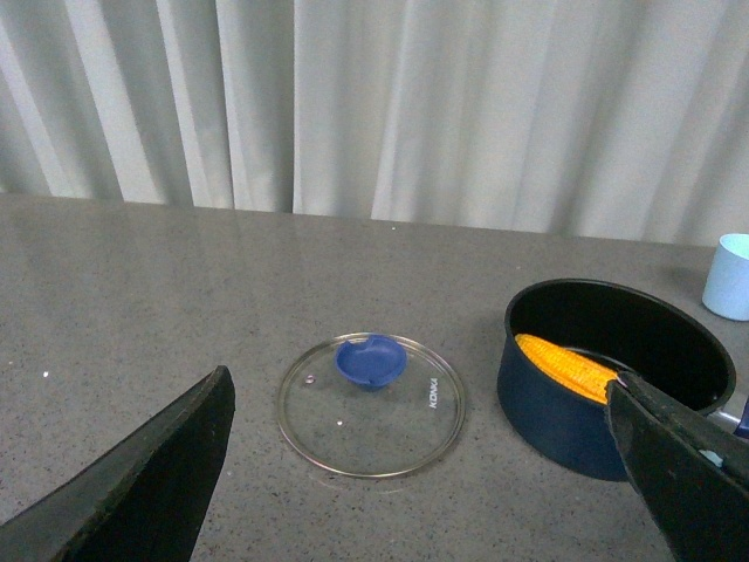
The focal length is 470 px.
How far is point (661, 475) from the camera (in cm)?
8.3
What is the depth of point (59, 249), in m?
0.666
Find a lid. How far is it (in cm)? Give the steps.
Pixel: (373, 404)
Edge pixels: (276, 406), (465, 406)
Size in pixels = 465 - 276 = 189 px
Real size ~ 17.0 cm
Distance from the camera = focal length * real size / size in pixels = 470 * 17.0 / 189 = 42.3 cm
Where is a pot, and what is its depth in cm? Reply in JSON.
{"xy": [562, 411], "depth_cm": 34.2}
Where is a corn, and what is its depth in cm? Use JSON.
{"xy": [567, 367], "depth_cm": 36.1}
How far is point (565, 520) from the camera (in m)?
0.332
